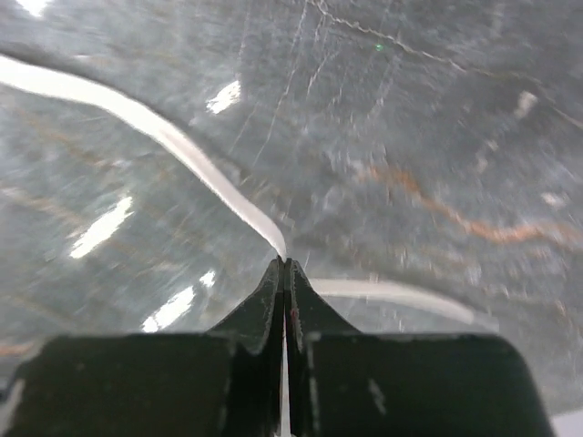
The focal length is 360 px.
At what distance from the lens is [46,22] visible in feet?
0.362

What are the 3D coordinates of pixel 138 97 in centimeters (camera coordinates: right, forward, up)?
(-5.3, 12.3, 4.2)

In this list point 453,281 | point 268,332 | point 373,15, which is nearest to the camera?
point 268,332

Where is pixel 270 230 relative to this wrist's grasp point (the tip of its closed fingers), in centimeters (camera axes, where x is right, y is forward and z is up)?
(-0.7, 0.7, 1.6)

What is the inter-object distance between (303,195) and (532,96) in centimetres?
8.8

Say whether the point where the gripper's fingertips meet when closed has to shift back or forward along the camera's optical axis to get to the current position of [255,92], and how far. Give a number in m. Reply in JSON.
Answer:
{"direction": "back", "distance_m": 0.027}

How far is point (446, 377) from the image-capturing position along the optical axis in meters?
0.031

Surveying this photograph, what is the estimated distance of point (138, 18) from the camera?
0.109 m

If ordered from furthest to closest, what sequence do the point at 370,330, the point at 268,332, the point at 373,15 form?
the point at 370,330 > the point at 373,15 > the point at 268,332

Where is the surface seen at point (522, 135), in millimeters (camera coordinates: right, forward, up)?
(85, 129, 31)

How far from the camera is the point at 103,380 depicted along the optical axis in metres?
0.031

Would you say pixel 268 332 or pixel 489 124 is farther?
pixel 489 124

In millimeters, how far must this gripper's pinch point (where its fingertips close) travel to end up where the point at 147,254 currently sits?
67

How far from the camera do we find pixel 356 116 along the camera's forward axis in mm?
126

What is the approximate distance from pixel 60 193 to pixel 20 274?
60mm

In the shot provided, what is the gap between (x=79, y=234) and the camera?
6.27 inches

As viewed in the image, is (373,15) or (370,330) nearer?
(373,15)

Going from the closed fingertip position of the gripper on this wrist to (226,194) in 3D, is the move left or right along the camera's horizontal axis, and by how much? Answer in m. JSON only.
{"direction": "left", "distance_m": 0.024}

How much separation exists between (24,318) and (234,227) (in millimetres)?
138

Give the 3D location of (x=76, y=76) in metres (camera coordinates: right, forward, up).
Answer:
(-0.072, 0.119, 0.049)

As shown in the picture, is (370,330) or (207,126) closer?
(207,126)

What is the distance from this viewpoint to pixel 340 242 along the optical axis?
160 millimetres

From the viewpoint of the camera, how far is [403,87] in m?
0.120

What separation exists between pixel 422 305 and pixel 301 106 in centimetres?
12.0

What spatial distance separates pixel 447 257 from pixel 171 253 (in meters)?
0.128

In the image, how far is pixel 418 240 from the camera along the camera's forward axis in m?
0.158

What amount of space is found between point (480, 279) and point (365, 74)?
0.378ft
